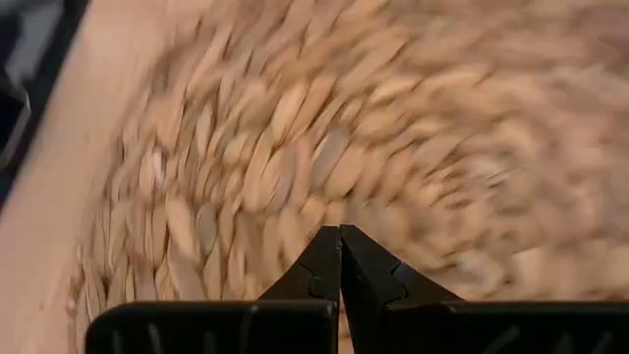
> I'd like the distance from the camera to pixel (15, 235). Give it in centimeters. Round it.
I'd estimate 16 centimeters.
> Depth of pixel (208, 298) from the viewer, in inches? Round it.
The depth is 5 inches.
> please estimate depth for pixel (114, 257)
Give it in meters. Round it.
Looks like 0.15 meters.
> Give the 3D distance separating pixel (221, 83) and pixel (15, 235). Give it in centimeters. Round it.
Around 13 centimeters.
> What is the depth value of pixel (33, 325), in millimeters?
144 millimeters, roughly.
